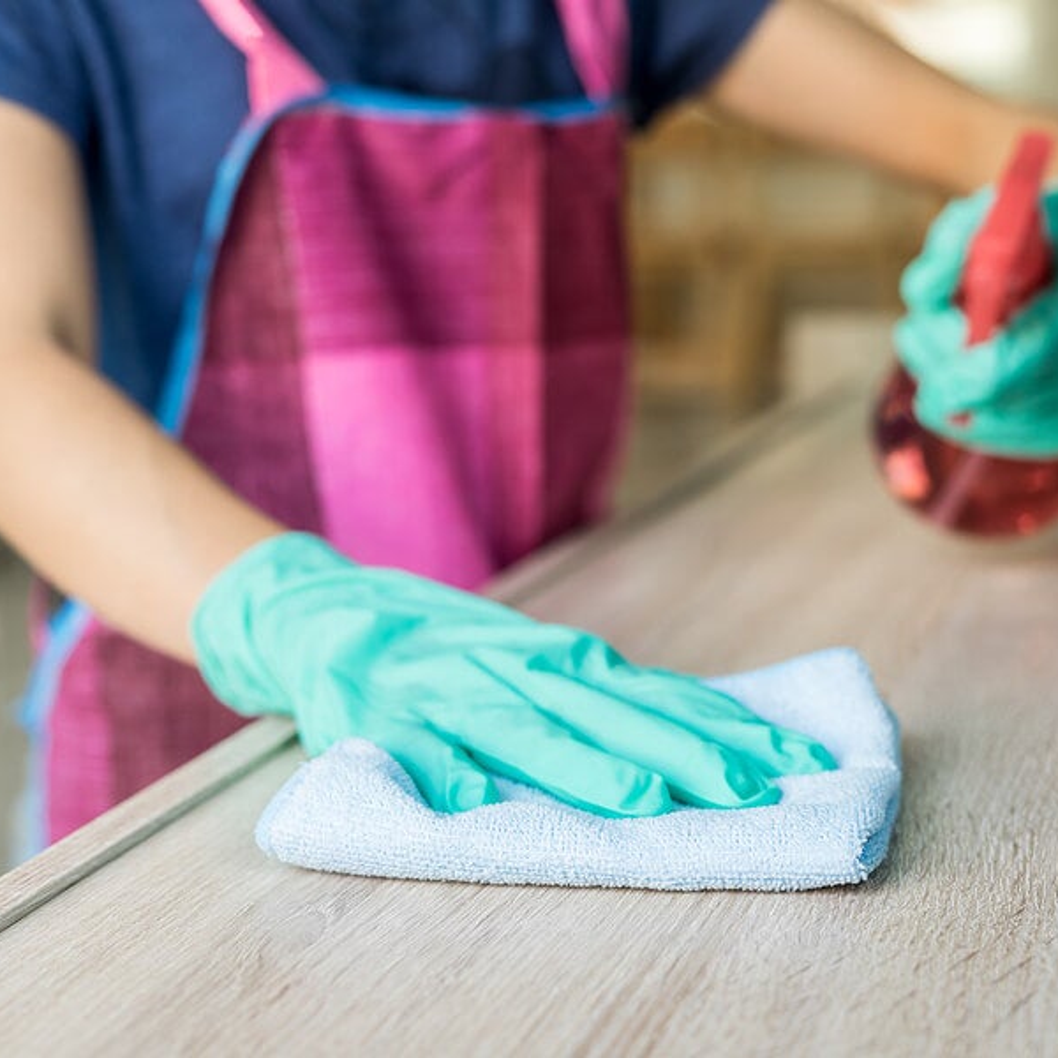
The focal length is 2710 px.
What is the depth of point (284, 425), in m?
1.175
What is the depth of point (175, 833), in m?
0.805
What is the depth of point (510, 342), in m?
1.232
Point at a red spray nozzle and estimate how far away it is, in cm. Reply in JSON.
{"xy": [1009, 244], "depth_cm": 100.8}
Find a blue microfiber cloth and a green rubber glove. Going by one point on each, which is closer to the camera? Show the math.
Blue microfiber cloth: pixel (621, 852), depth ≈ 76.1 cm
Green rubber glove: pixel (476, 688), depth ≈ 84.3 cm
Depths: 76.1 < 84.3
Closer: blue microfiber cloth
